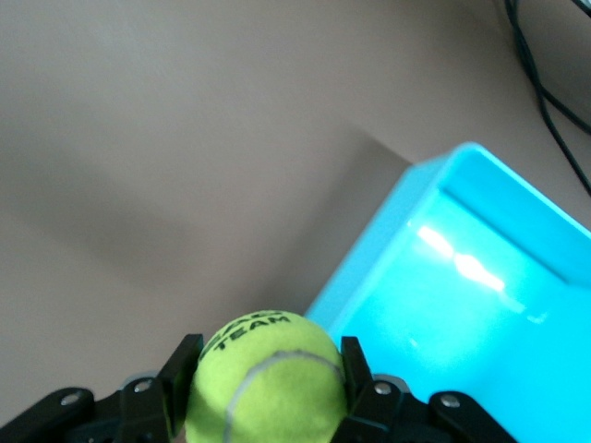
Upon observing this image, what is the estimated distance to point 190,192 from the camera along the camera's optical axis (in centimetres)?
33.3

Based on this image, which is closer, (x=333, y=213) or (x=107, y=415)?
(x=107, y=415)

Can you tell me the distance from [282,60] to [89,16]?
0.171 meters

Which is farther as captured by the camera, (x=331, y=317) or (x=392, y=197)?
(x=392, y=197)

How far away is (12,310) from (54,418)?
30.5 cm

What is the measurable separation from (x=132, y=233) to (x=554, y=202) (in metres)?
0.428

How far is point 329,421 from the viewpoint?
12.6 cm

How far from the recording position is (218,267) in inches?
13.53

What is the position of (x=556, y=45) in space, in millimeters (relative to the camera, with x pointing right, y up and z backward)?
(259, 178, -355)

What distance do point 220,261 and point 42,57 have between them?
23.6cm

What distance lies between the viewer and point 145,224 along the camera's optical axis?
0.332m

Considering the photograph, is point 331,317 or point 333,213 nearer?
point 331,317

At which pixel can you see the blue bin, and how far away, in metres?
[480, 268], 0.375 metres

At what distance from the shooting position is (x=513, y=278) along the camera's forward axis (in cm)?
38.0

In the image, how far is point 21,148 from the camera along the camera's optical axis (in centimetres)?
31.3

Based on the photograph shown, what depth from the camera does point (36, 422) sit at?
9.6cm

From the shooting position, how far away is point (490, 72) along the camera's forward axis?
13.80 inches

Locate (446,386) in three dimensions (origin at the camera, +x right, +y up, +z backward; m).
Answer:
(0.162, -0.178, -0.386)
